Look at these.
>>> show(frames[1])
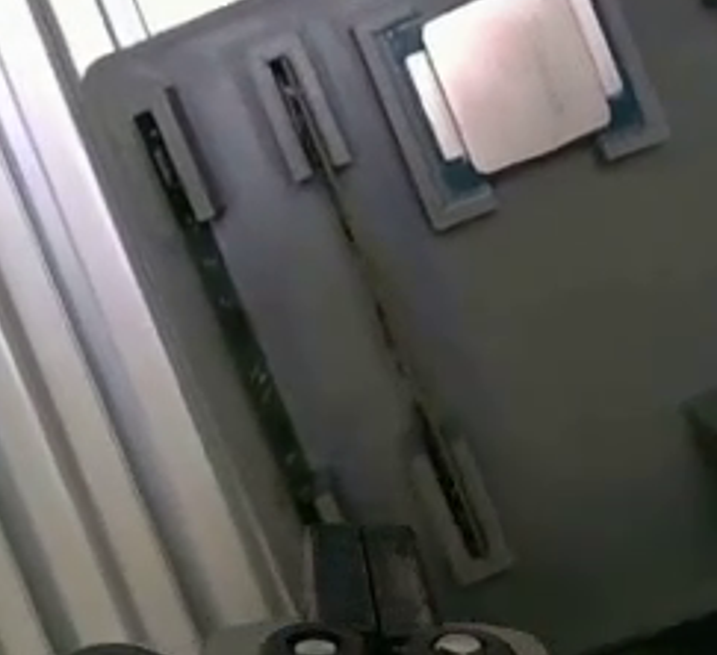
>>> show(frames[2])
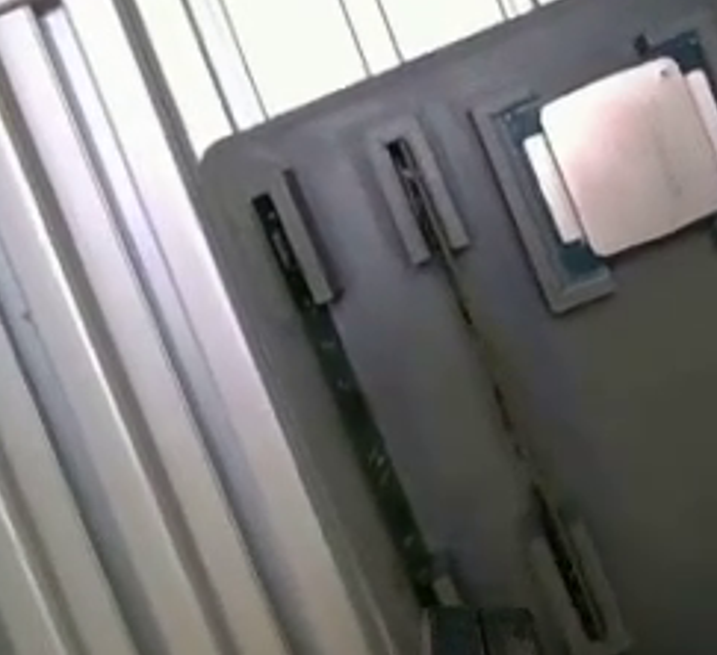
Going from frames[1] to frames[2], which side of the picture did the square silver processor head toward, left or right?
Right
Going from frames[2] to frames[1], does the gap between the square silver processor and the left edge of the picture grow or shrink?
Shrink
